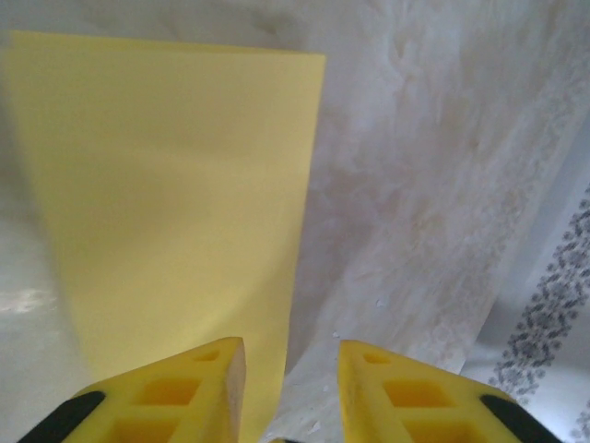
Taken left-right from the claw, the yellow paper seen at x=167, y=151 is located 0.04 m left.
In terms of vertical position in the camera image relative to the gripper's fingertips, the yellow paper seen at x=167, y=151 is further up.
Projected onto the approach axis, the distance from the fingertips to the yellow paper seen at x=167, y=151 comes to 0.05 m.
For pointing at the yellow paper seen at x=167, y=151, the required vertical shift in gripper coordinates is up.
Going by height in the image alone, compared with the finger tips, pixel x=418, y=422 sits lower.
